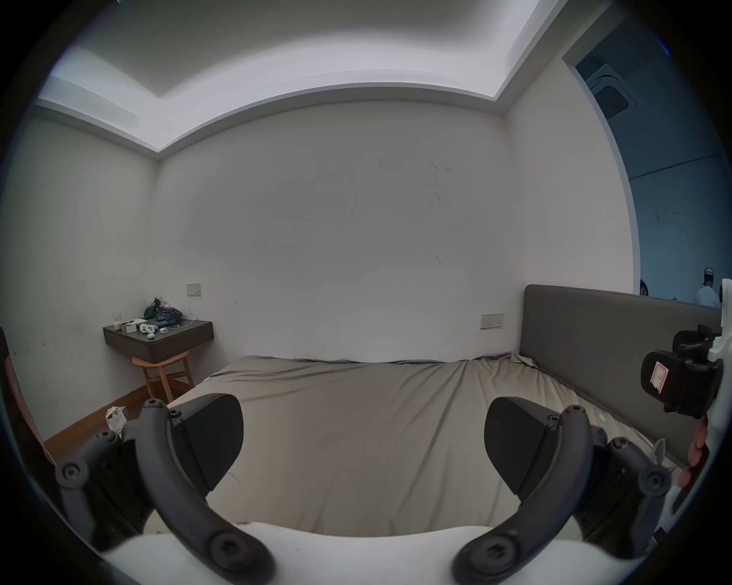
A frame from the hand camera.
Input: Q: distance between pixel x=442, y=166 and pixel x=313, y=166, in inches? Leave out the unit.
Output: 33.3
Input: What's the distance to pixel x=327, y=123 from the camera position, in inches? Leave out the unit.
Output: 47.5
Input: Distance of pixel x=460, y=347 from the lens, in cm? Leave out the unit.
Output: 130.7
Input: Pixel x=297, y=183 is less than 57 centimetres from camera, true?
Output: no
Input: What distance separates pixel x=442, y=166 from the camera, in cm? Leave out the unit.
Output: 120.4
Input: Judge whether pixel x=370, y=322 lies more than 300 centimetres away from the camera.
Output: no
